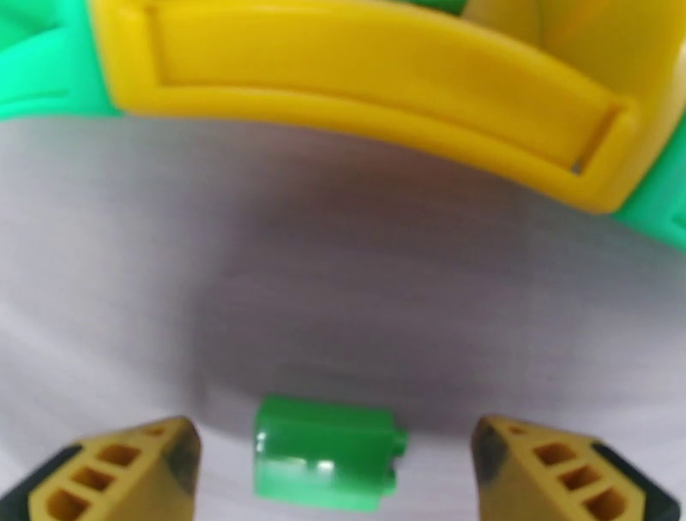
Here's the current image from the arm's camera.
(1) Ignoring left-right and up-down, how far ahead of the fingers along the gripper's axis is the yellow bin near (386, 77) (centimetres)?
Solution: 0.7 cm
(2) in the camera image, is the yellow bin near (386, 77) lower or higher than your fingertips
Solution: higher
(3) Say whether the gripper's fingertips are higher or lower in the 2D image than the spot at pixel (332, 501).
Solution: higher
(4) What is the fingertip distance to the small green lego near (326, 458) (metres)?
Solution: 0.008 m
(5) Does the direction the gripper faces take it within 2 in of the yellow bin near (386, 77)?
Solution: no
